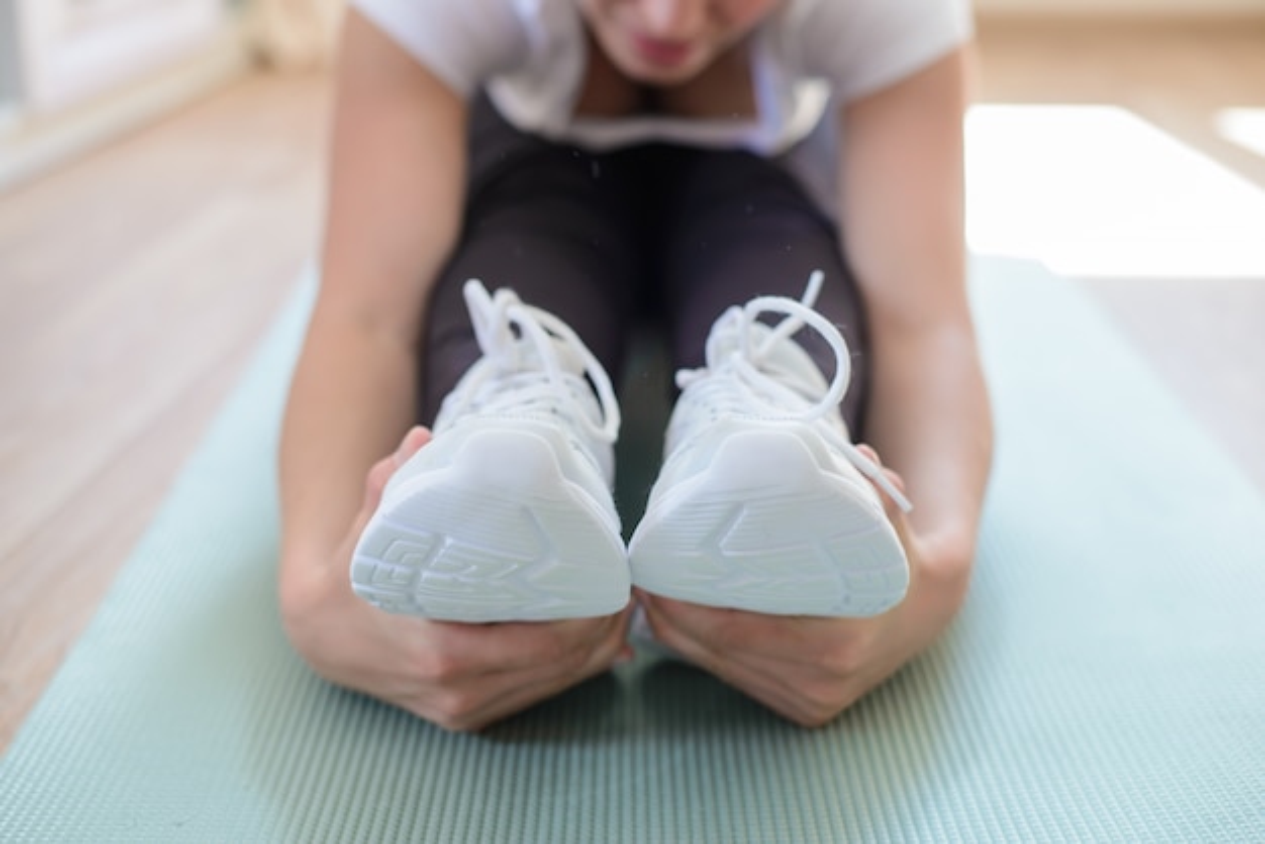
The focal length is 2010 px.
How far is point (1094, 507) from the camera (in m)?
1.14
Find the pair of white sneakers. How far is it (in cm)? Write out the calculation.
Pixel: (704, 503)
Opposite edges: (384, 495), (882, 475)
Apparent size = √((882 - 384)² + (495 - 475)²) = 498 px
Real size ≈ 19.6 cm
Depth = focal length · real size / apparent size = 2010 · 19.6 / 498 = 79.1 cm
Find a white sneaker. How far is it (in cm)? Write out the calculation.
Pixel: (766, 483)
Opposite edges: (746, 305), (787, 612)
Apparent size = √((787 - 746)² + (612 - 305)²) = 310 px
Real size ≈ 12.2 cm
Depth = focal length · real size / apparent size = 2010 · 12.2 / 310 = 79.1 cm
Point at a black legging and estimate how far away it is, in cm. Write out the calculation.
Pixel: (635, 247)
Opposite edges: (461, 239), (845, 263)
Apparent size = √((845 - 461)² + (263 - 239)²) = 385 px
Real size ≈ 20.9 cm
Depth = focal length · real size / apparent size = 2010 · 20.9 / 385 = 109.1 cm
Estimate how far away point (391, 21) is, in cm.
106.5
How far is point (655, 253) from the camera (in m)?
1.17
